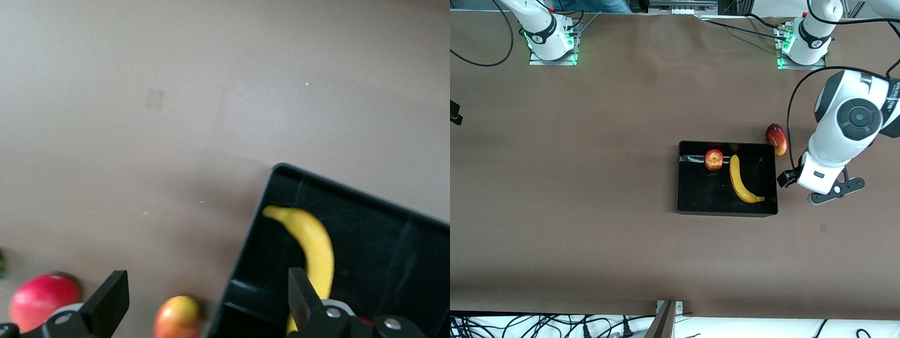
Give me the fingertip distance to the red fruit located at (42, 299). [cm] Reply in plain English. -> The separation between the fingertips and the red fruit located at (42, 299) measures 34.0 cm.
